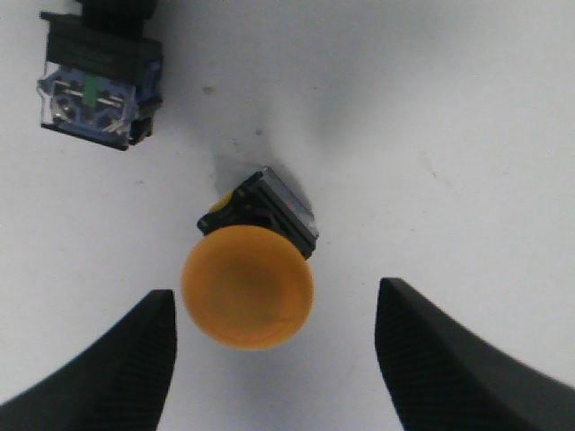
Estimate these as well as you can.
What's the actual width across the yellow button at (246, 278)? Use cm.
3.8
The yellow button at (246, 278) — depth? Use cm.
12.5
